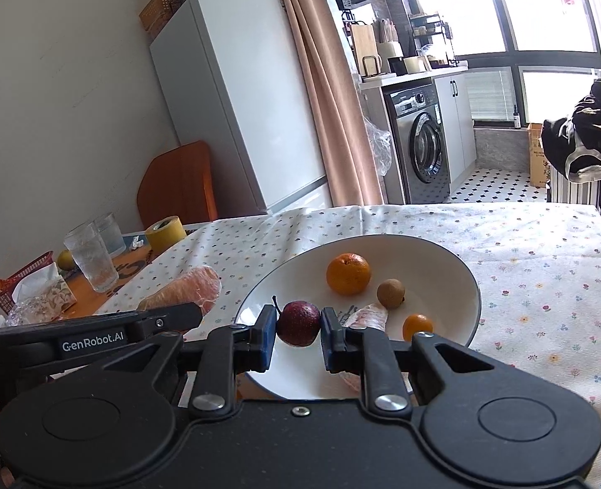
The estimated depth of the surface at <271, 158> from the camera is 3.5 feet.
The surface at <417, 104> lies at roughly 5.1 feet from the camera.
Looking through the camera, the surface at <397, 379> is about 0.2 feet away.
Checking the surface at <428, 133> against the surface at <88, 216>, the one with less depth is the surface at <88, 216>.
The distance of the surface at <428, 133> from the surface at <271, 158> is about 3.7 feet.
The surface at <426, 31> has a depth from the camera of 6.6 feet.
